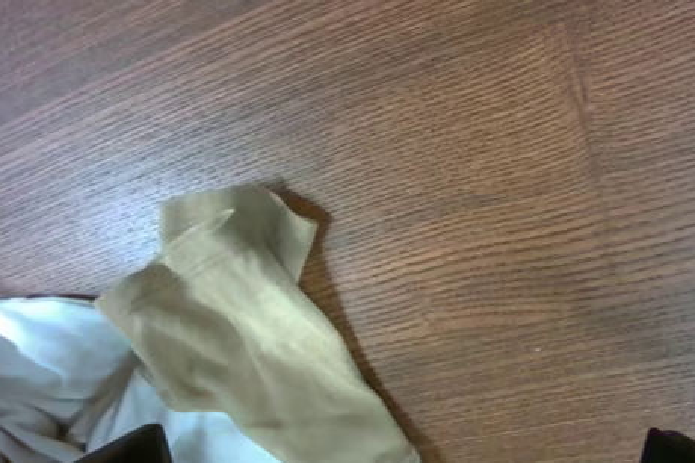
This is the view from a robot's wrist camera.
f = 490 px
### Find: distance between gripper tips and the white cloth seen at column 44, row 388.
(A) 11.6 cm
(B) 23.0 cm
(B) 23.0 cm

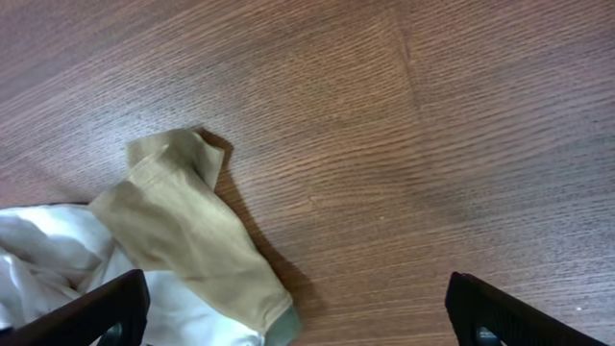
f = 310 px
### Find: distance between gripper tips and the garment seen at column 180, row 234.
(A) 13.9 cm
(B) 36.2 cm
(C) 22.4 cm
(D) 8.6 cm
(A) 13.9 cm

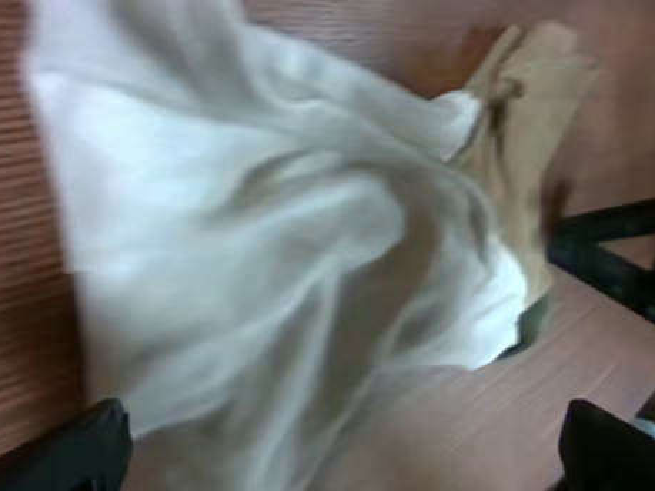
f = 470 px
### Find: distance between gripper tips and the white cloth seen at column 293, row 266.
(A) 6.8 cm
(B) 13.3 cm
(A) 6.8 cm

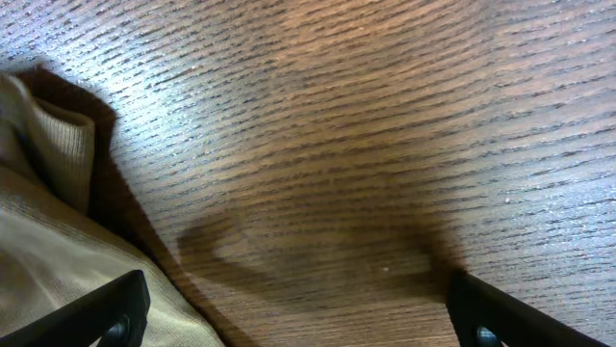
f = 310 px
### Find: distance between gripper tips and the garment seen at column 63, row 255.
(A) 4.1 cm
(B) 8.0 cm
(C) 30.2 cm
(D) 15.5 cm
(B) 8.0 cm

